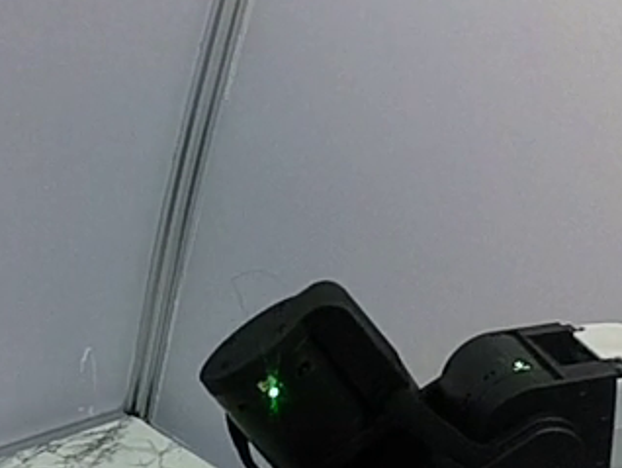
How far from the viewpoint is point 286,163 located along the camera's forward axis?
794mm

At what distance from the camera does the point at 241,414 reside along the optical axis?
0.823ft

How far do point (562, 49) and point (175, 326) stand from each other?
605mm

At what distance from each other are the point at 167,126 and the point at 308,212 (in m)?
0.211

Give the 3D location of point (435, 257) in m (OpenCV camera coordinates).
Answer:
(0.133, 0.024, 0.702)

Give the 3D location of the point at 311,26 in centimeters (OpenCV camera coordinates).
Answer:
(0.1, -25.0, 77.1)

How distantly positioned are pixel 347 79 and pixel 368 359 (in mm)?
544

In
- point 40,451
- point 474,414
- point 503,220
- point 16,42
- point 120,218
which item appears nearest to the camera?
point 474,414

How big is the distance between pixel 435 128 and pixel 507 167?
0.297ft

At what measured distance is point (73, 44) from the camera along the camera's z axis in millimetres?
653

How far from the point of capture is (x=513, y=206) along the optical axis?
2.151 ft

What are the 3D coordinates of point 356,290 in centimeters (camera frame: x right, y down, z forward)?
(5.2, 6.4, 75.0)

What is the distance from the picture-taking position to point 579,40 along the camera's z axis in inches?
24.16

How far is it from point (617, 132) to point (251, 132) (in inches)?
17.07

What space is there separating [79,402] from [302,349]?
0.659m

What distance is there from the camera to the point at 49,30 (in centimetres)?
62.2

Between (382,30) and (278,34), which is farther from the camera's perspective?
(278,34)

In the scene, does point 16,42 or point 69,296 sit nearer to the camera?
point 16,42

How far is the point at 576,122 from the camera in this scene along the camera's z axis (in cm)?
62.0

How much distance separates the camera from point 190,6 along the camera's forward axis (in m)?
0.780

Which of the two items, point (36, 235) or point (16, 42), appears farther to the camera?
point (36, 235)

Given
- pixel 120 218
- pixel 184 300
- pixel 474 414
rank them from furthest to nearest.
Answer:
pixel 184 300 > pixel 120 218 > pixel 474 414

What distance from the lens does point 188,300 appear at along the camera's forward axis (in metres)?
0.879
